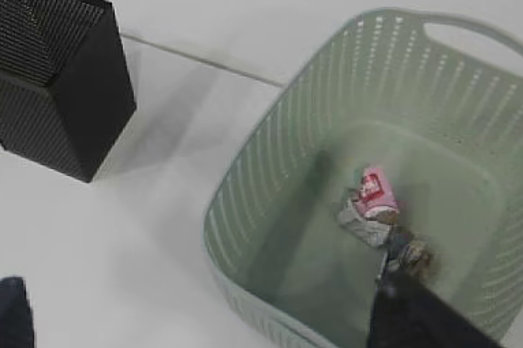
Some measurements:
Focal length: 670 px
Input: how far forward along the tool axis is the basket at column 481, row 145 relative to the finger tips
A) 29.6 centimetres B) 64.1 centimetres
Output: A
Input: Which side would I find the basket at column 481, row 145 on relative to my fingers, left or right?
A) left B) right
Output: B
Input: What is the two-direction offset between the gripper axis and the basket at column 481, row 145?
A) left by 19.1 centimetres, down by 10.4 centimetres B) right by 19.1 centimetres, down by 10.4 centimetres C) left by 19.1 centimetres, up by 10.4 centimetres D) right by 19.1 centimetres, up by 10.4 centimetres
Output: B
